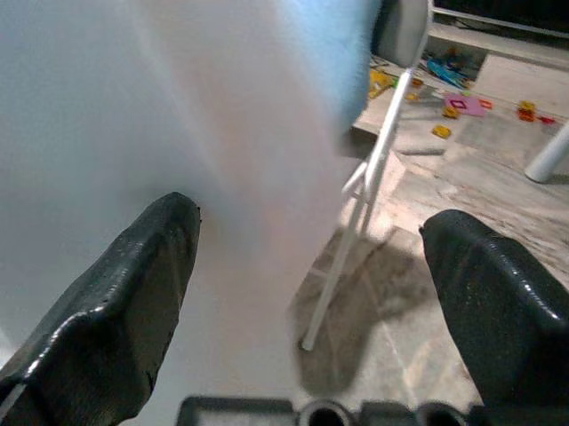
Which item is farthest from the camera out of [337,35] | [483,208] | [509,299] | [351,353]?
[483,208]

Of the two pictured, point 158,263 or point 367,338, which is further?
point 367,338

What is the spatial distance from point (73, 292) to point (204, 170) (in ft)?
0.157

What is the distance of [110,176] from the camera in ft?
0.301

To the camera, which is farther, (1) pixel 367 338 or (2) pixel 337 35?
(1) pixel 367 338

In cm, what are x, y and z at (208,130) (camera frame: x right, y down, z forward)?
(-2.1, -2.1, 9.8)

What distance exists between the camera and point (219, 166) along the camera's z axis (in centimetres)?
10.2

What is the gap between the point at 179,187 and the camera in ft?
0.318

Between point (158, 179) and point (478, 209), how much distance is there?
1.318m

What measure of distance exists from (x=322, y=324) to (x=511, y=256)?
869 millimetres

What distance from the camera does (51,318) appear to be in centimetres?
5.7

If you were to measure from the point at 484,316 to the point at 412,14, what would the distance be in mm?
720

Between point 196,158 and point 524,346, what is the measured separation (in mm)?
83

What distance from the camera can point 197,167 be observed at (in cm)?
9.8

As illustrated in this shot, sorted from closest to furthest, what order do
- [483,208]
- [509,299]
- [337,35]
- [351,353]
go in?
1. [509,299]
2. [337,35]
3. [351,353]
4. [483,208]

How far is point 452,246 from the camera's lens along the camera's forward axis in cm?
8.7

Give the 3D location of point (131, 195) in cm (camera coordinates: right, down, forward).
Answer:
(-3.9, -0.4, 9.2)

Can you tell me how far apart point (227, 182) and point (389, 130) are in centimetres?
66.6

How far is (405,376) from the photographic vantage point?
82.3cm

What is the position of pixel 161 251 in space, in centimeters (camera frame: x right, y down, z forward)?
(-2.4, 0.8, 7.1)

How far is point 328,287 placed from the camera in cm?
80.6

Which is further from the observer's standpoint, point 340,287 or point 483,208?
point 483,208

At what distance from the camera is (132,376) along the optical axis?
0.064 meters
